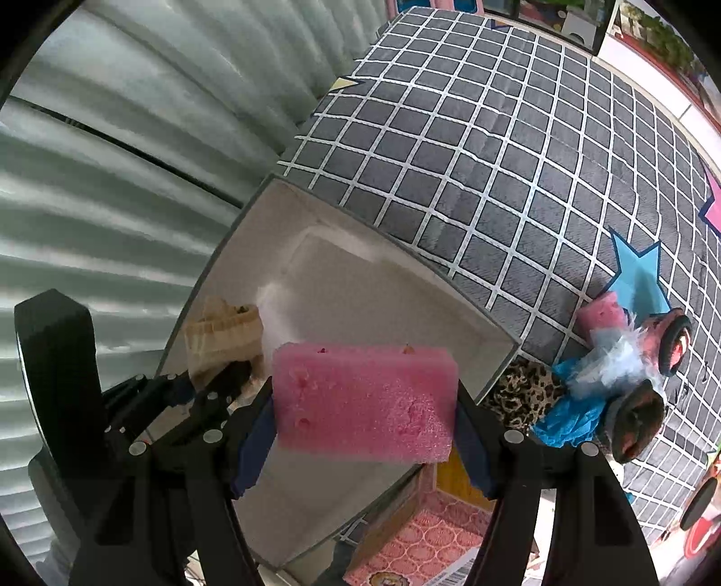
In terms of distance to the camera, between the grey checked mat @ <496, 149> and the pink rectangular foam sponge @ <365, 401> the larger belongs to the grey checked mat.
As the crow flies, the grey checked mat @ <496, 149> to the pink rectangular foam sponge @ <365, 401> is 277 mm.
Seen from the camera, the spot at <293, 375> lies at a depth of 91 mm.
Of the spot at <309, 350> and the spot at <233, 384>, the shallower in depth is the spot at <309, 350>.
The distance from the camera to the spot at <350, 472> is 245 mm.
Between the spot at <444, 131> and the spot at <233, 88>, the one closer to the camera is the spot at <444, 131>.
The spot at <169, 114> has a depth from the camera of 446 mm.
